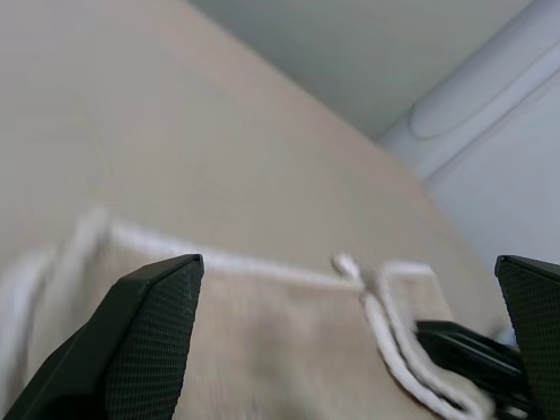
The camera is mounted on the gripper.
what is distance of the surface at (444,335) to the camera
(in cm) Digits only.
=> 29.9
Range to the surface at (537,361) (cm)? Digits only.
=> 8.3
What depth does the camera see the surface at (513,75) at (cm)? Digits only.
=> 91.5
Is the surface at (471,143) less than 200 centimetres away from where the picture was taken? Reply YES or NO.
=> YES
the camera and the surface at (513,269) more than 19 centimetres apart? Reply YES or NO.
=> NO
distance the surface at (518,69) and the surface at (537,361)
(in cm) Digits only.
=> 99.3
